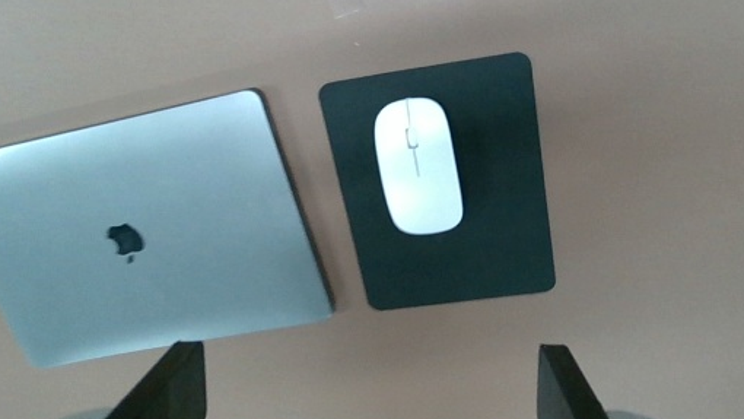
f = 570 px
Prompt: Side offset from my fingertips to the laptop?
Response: left: 21.0 centimetres

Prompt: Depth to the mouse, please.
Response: 43.3 centimetres

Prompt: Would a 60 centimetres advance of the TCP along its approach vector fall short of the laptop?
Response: nope

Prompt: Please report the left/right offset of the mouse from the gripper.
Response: right: 1.8 centimetres

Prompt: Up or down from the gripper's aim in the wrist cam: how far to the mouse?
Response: up: 1.6 centimetres

